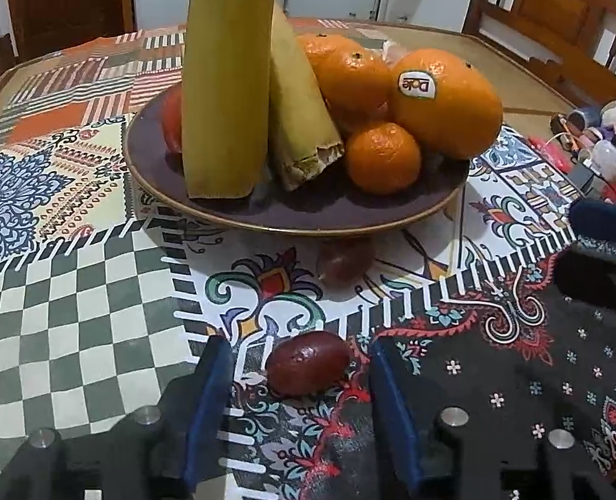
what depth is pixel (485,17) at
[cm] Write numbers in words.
one hundred thirty centimetres
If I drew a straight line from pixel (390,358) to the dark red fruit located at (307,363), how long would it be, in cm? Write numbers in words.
three centimetres
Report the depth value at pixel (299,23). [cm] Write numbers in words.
one hundred eleven centimetres
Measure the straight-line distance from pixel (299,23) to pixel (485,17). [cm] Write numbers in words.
ninety centimetres
